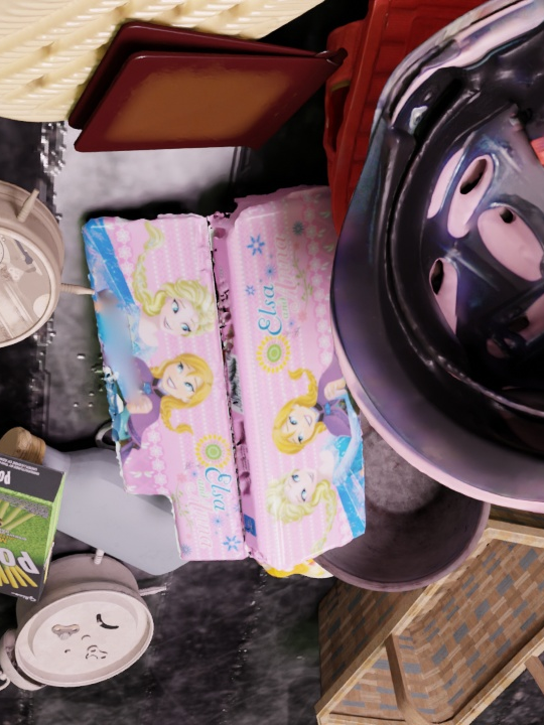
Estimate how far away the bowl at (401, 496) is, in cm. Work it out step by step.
Edge pixels: (359, 416), (489, 509)
True size ≈ 11.3 cm
Size in pixels = √((489 - 359)² + (509 - 416)²) = 160 px
Focal length ≈ 920 px
Distance from the camera = focal length × true size / size in pixels = 920 × 11.3 / 160 = 65.0 cm
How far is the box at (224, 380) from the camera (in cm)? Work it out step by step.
Edge pixels: (243, 198), (294, 574)
True size ≈ 22.8 cm
Size in pixels = √((294 - 243)² + (574 - 198)²) = 379 px
Distance from the camera = focal length × true size / size in pixels = 920 × 22.8 / 379 = 55.3 cm
